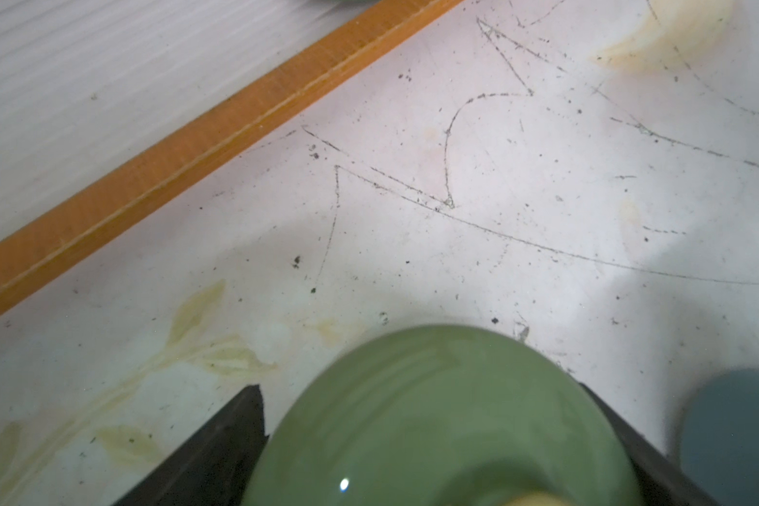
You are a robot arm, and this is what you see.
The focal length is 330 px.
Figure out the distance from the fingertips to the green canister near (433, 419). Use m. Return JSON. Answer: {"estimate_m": 0.047}
